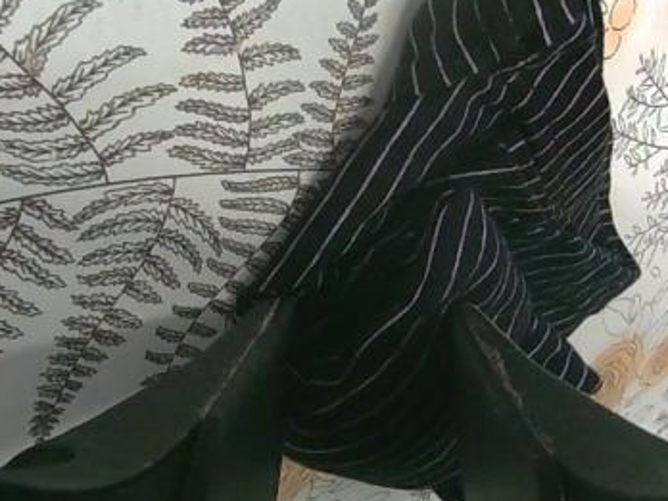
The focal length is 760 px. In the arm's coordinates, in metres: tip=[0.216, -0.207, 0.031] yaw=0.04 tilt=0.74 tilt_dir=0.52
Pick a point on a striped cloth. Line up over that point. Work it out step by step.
Striped cloth: at (469, 200)
Going straight down, the gripper lands at: (367, 318)
Error right in the picture ≈ 0.021 m
Error up in the picture ≈ 0.022 m
Picture right, in the arm's axes = (cos(yaw), sin(yaw)) = (cos(0.04), sin(0.04)) = (0.999, 0.040)
Picture up, in the arm's axes = (-sin(yaw), cos(yaw)) = (-0.040, 0.999)
Move = error right * picture right + error up * picture up = 0.021 * (0.999, 0.040) + 0.022 * (-0.040, 0.999) = (0.020, 0.023) m
Target = tip + move = (0.216, -0.207) + (0.020, 0.023) = (0.236, -0.184) m
Length of the move = sqrt(0.020^2 + 0.023^2) = 0.030 m
Lined up before the move (within 0.02 m)? 0.030 >= 0.02, so no
